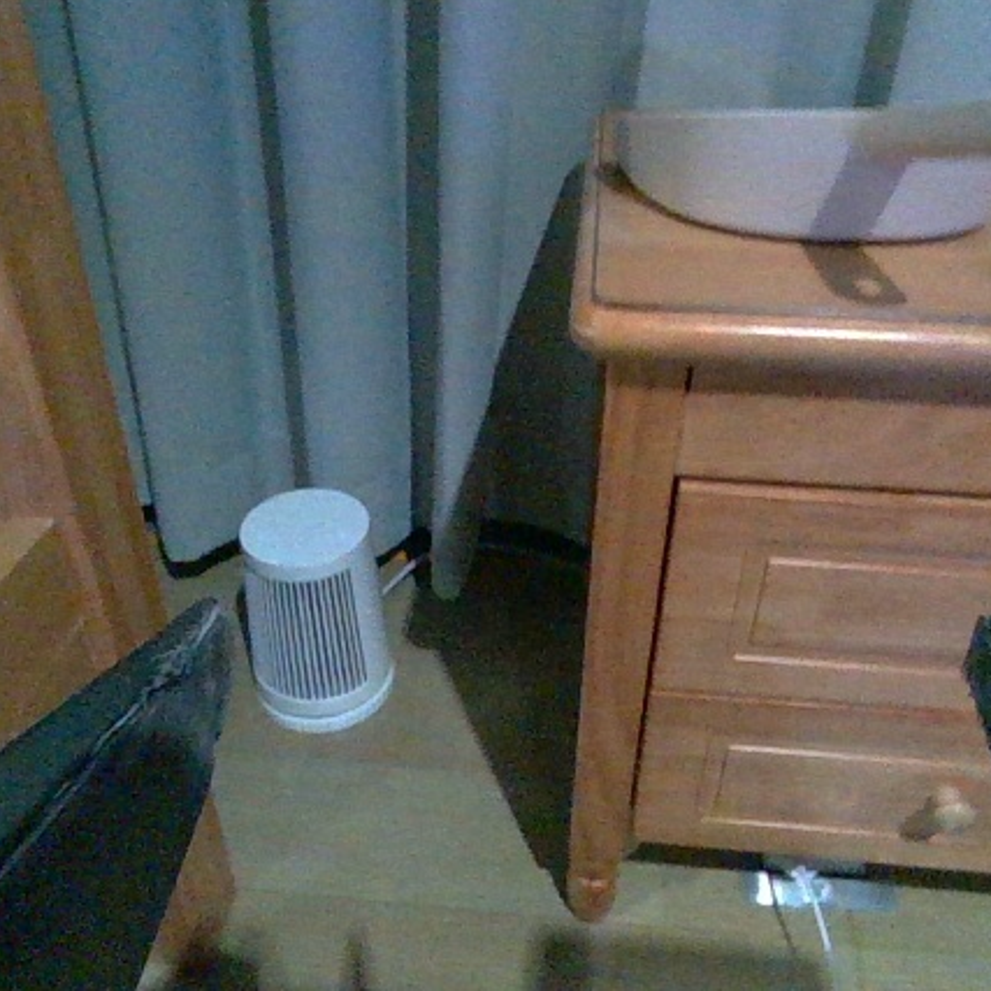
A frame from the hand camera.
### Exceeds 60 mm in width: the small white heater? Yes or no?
yes

